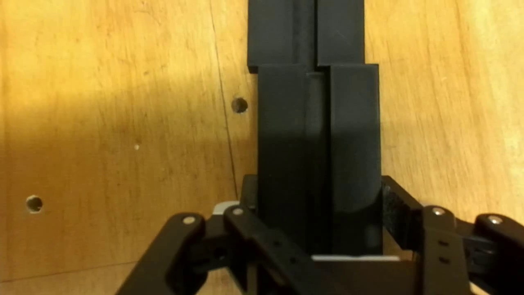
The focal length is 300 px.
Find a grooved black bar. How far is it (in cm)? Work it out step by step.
Pixel: (355, 126)
Edge pixels: (331, 160), (380, 159)
Size in pixels = √((380 - 331)² + (160 - 159)²) = 49 px
True size ≈ 2.4 cm
Depth = focal length · true size / size in pixels = 300 · 2.4 / 49 = 14.7 cm
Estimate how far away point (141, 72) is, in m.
0.18
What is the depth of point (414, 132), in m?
0.17
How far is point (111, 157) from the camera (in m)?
0.18
